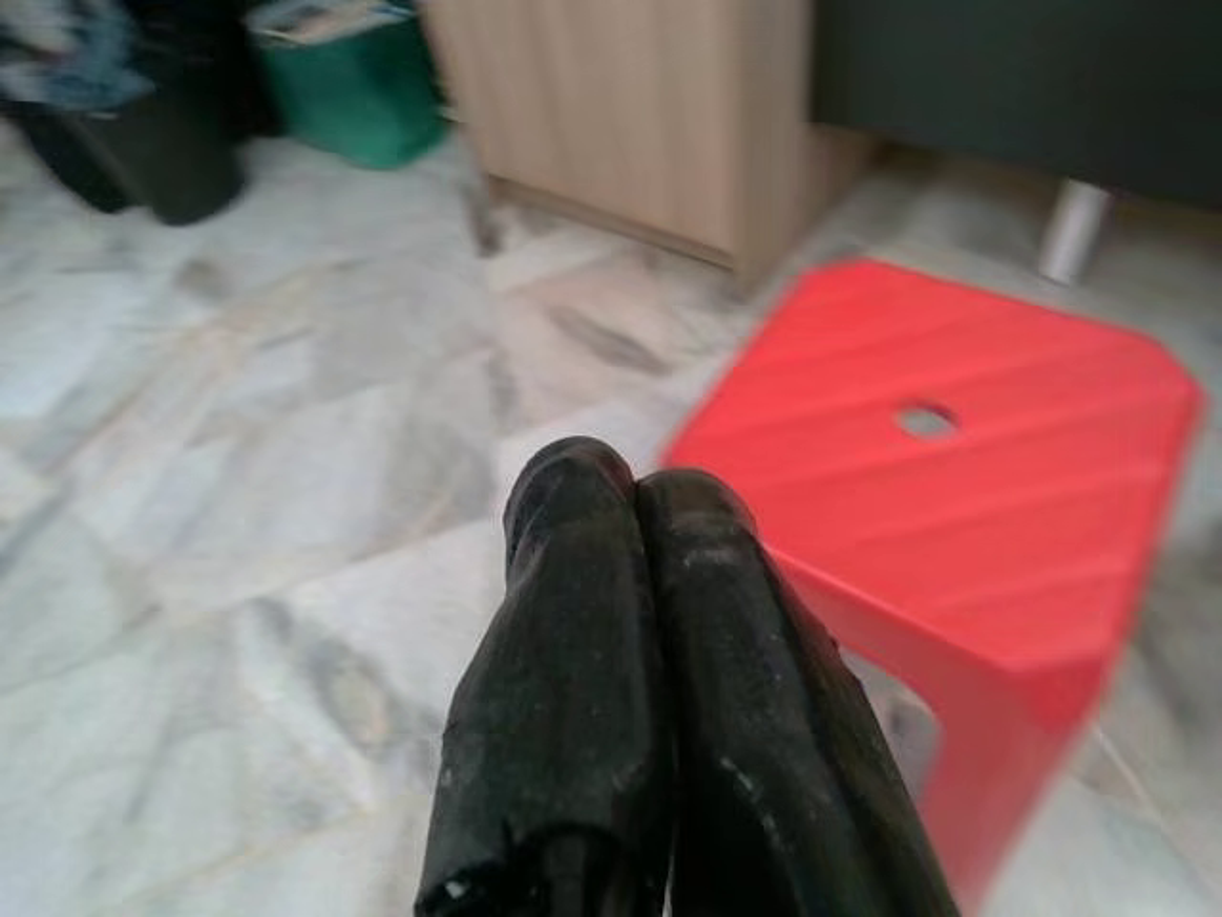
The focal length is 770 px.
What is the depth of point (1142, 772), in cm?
75.0
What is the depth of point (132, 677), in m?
0.984
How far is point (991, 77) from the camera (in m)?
0.907
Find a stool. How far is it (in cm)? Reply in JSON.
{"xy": [974, 497], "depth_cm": 43.4}
